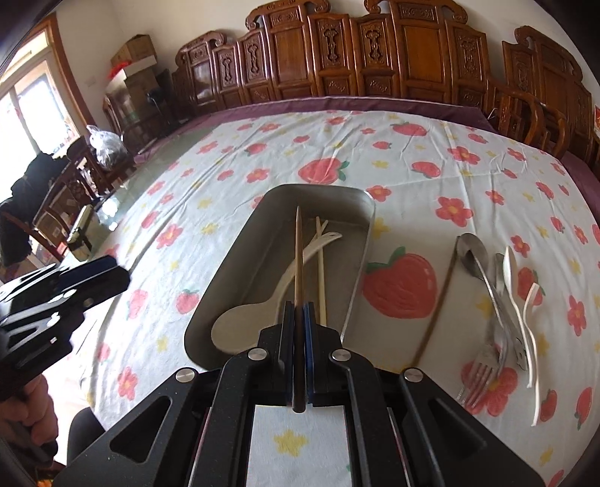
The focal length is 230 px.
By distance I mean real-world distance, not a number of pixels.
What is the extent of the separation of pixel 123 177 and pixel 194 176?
56.39 inches

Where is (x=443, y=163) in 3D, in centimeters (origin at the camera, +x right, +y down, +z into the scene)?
(24.4, -15.2, 31.4)

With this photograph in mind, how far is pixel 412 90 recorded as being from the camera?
0.810 metres

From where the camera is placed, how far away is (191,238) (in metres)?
0.321

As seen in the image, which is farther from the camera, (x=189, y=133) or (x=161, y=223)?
(x=189, y=133)

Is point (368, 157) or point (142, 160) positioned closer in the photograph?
point (368, 157)

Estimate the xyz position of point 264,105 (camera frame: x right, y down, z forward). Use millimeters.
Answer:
(-192, -827, 1096)

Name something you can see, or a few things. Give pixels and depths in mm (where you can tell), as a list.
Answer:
- metal tray (240, 244): 221 mm
- cream spoon (240, 326): 189 mm
- brown chopstick (299, 255)

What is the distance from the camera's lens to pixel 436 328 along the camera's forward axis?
174mm

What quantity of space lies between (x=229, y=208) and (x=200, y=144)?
0.403 metres

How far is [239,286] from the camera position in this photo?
0.229 meters

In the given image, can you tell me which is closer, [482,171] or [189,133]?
[482,171]

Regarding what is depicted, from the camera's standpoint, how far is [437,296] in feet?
0.632

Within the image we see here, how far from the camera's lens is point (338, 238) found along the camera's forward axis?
257 mm

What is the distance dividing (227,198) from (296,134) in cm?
23.2

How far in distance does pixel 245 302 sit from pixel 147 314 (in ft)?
0.488

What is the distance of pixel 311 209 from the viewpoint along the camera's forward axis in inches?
10.69

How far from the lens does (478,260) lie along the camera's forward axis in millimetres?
193
